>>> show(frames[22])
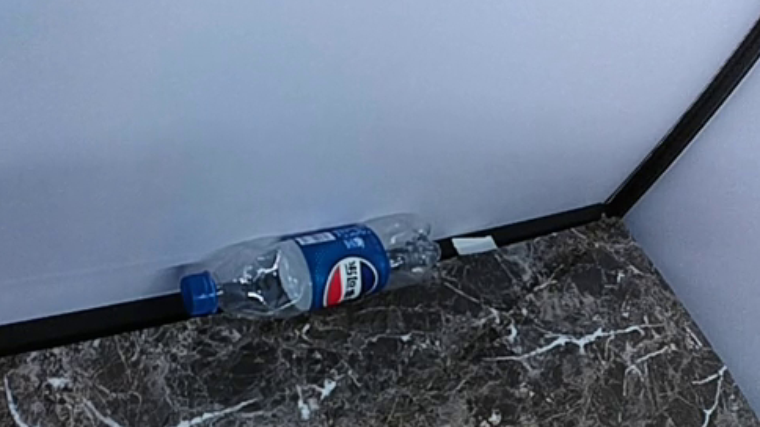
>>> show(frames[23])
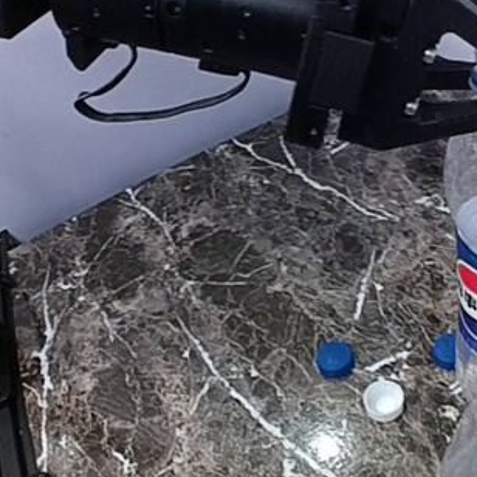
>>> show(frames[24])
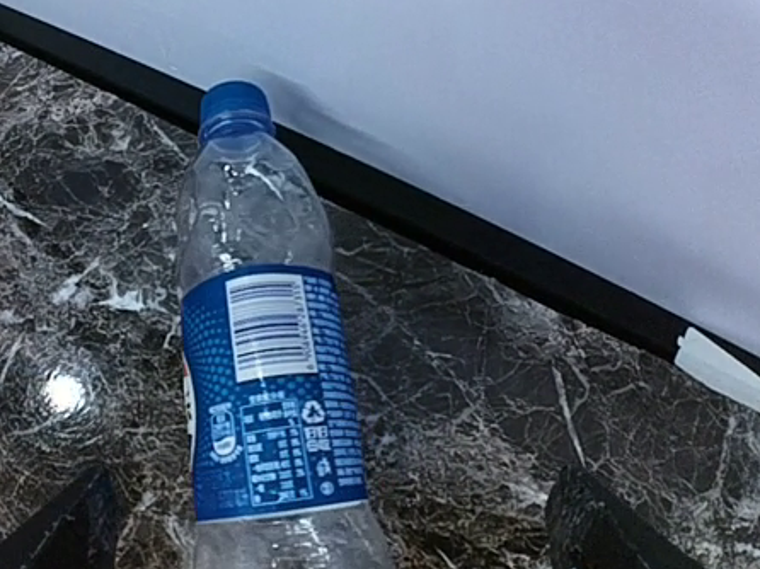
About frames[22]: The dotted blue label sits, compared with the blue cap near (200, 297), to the right in the photo.
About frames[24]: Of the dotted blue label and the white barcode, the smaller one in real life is the white barcode.
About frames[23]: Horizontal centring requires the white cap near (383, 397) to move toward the left.
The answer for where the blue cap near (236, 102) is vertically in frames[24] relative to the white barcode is up.
